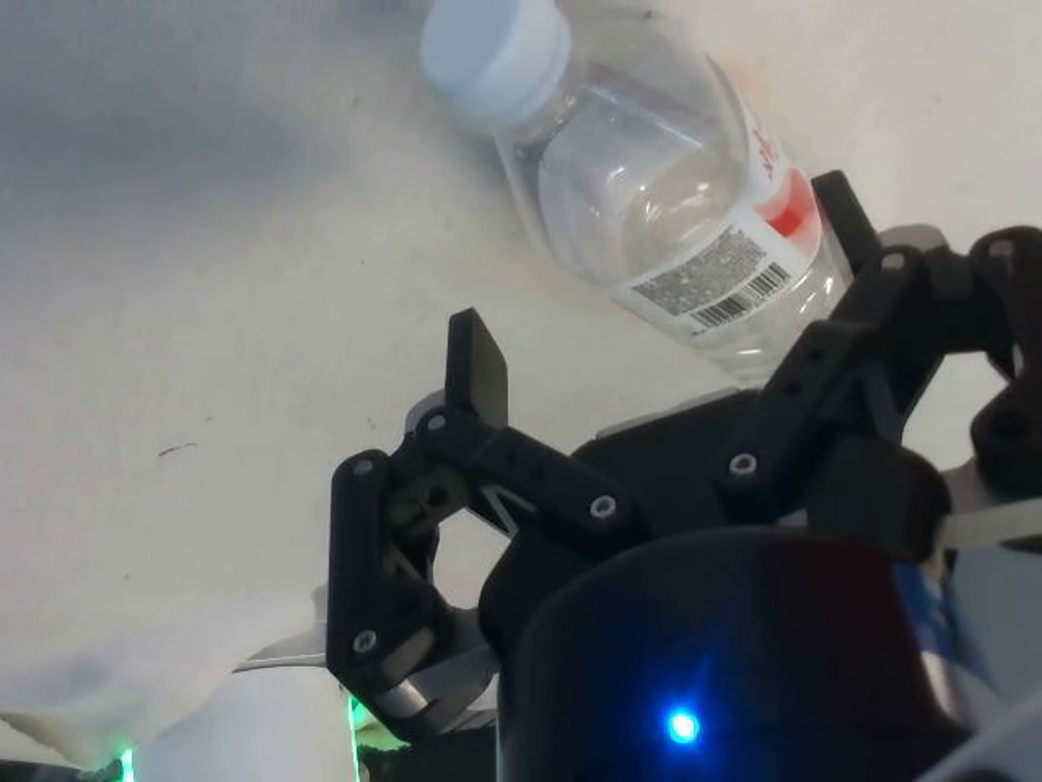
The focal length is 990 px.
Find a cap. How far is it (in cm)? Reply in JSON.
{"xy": [494, 56], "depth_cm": 21.0}
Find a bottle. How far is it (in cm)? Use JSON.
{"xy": [656, 188], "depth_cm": 24.4}
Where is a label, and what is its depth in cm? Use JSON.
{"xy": [761, 248], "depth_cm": 26.9}
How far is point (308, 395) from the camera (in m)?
0.389
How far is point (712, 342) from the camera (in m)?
0.308
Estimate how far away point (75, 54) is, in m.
0.233
